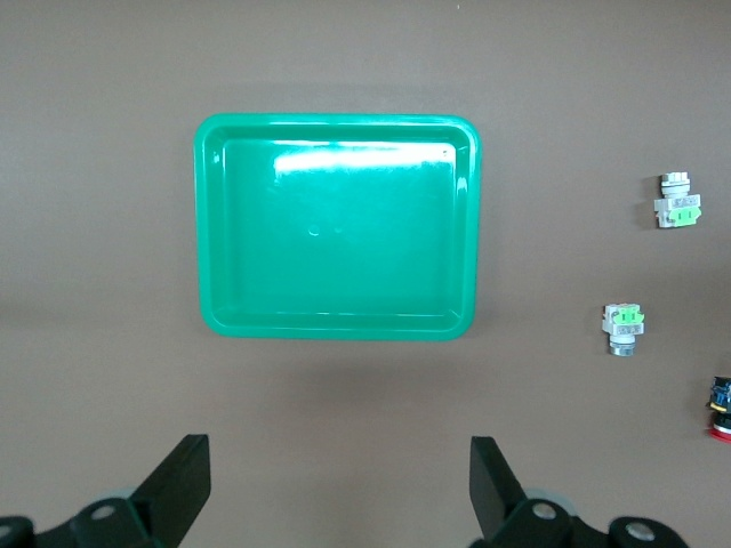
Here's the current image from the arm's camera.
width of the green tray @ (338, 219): 327 mm
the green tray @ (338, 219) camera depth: 544 mm
